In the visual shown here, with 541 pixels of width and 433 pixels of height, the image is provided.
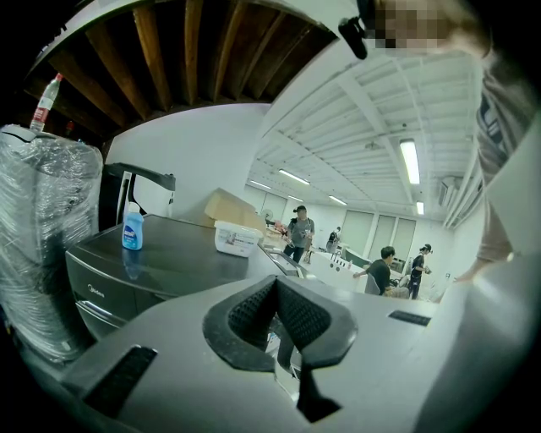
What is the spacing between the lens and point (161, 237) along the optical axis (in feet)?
1.130

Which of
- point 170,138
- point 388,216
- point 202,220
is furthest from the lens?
point 388,216

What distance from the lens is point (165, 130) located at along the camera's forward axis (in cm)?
100.3

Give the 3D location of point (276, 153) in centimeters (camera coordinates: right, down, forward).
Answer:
(10.8, -163.7, 323.5)

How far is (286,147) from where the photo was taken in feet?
8.086

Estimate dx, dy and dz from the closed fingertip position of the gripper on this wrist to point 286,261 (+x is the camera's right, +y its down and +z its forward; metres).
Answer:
(0.151, 0.482, 1.264)

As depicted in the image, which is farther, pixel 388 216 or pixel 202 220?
pixel 388 216

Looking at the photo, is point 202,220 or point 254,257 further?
point 202,220

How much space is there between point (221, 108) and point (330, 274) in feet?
12.365

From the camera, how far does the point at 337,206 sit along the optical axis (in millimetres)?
4981

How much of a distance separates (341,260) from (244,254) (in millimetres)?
3101

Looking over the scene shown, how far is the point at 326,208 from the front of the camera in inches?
206.27

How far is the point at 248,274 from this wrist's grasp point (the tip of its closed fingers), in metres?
0.252

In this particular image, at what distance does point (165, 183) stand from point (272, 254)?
1321 mm

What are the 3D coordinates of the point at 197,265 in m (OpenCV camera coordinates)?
(-0.193, 0.131, 0.286)

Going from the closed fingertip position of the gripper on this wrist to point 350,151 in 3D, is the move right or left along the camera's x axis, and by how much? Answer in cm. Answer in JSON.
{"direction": "right", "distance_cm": 150.6}

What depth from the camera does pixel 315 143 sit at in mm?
2307

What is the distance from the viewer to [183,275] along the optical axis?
0.741ft

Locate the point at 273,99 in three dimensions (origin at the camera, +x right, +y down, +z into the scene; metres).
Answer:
(0.009, -1.589, 1.407)

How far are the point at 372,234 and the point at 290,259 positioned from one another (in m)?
4.484

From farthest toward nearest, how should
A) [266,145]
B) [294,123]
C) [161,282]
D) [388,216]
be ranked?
1. [388,216]
2. [266,145]
3. [294,123]
4. [161,282]

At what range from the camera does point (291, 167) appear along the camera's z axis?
12.451 feet

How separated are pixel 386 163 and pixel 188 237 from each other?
3121mm

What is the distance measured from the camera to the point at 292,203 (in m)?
5.767

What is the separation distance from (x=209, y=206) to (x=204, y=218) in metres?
0.097

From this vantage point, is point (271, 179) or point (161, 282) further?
point (271, 179)

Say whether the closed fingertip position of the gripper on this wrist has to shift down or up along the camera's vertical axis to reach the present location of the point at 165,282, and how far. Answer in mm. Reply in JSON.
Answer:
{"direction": "down", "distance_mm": 78}
